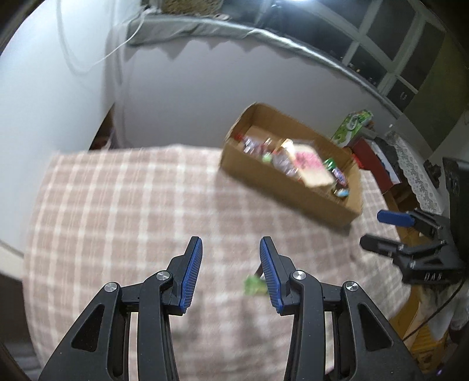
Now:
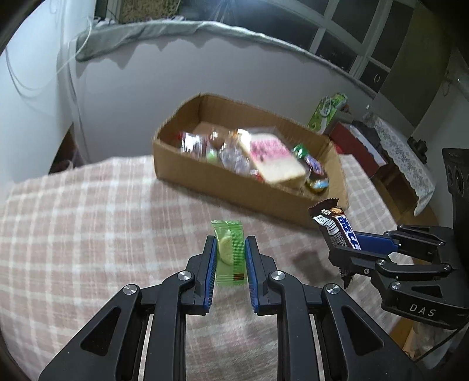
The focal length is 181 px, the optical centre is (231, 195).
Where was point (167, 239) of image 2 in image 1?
[228, 219]
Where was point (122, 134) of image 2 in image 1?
[162, 121]
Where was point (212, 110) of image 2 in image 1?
[263, 117]
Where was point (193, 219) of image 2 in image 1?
[248, 206]
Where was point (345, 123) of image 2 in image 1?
[367, 139]
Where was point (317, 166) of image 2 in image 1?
[342, 177]
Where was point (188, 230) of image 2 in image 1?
[245, 213]
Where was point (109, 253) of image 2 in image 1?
[178, 226]
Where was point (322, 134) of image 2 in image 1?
[346, 147]
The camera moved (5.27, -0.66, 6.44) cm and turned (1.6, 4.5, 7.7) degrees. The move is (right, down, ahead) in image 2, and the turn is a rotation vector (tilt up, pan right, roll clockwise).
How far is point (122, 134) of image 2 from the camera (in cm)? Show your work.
In image 1: (162, 121)
Lens distortion: too large to triangulate
Depth: about 58.9 cm
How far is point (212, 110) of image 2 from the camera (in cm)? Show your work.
In image 1: (263, 117)
Lens distortion: too large to triangulate
Depth: about 30.2 cm
